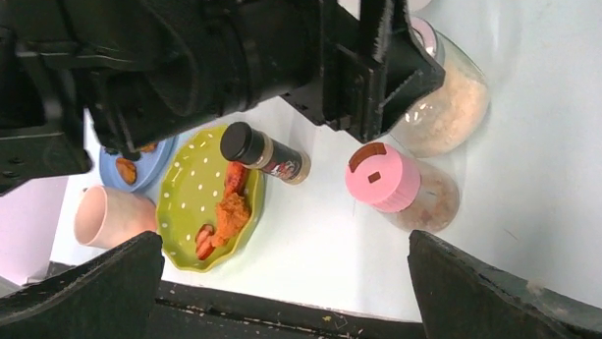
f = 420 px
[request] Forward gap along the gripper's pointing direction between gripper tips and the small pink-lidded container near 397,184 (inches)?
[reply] 4 inches
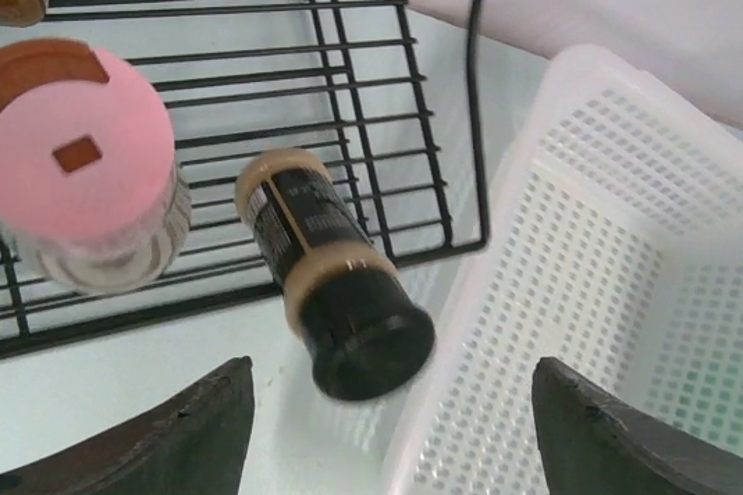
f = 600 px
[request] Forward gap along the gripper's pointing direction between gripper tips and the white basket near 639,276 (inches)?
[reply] 10 inches
